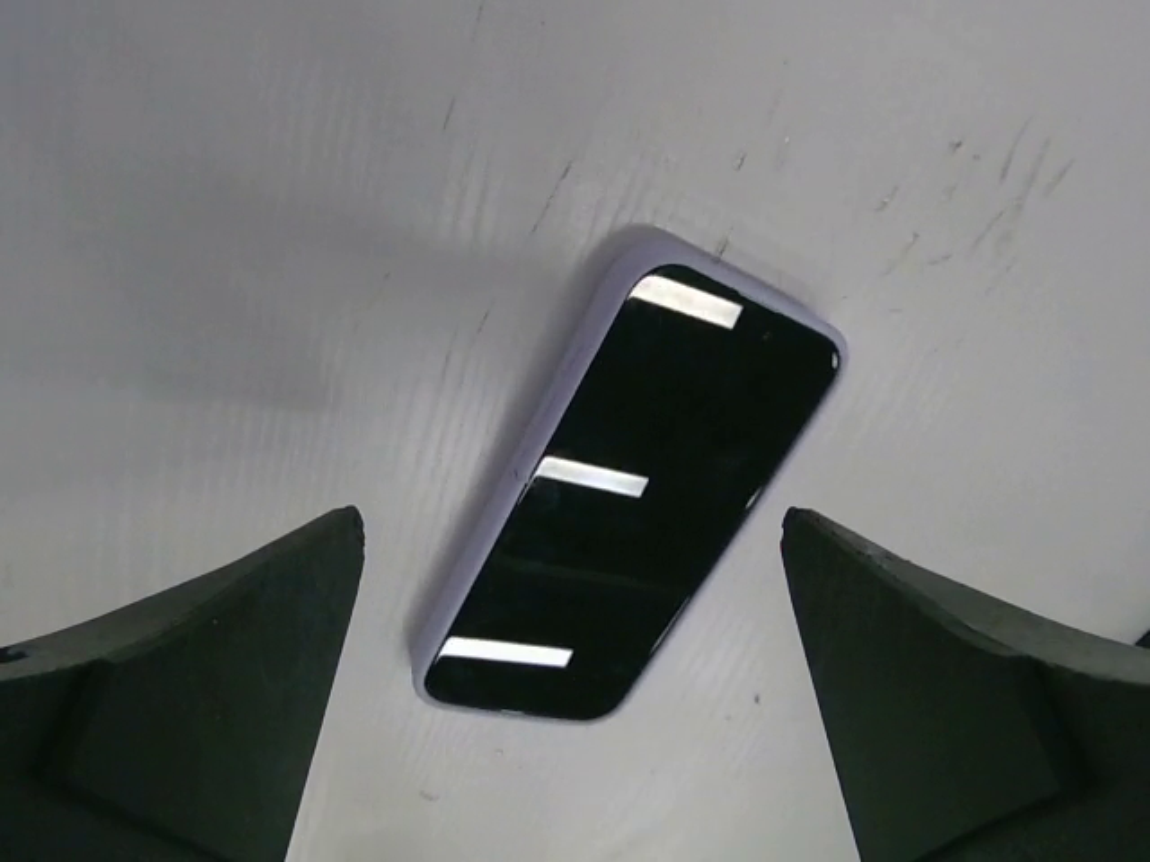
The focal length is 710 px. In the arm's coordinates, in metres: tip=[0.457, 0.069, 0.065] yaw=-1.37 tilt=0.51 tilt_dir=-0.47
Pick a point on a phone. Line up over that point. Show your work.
Phone: at (696, 372)
Going straight down, the gripper lands at: (517, 432)
Offset right in the picture ~ 0.045 m
Offset up in the picture ~ 0.015 m
Picture right, in the arm's axes = (cos(yaw), sin(yaw)) = (cos(-1.37), sin(-1.37)) = (0.199, -0.980)
Picture up, in the arm's axes = (-sin(yaw), cos(yaw)) = (0.980, 0.199)
Move = offset right * picture right + offset up * picture up = 0.045 * (0.199, -0.980) + 0.015 * (0.980, 0.199) = (0.024, -0.041) m
Target = tip + move = (0.457, 0.069) + (0.024, -0.041) = (0.481, 0.028) m
Distance to move = sqrt(0.024**2 + (-0.041)**2) = 0.048 m
Lined up before the move (within 0.02 m)? 0.048 >= 0.02, so no
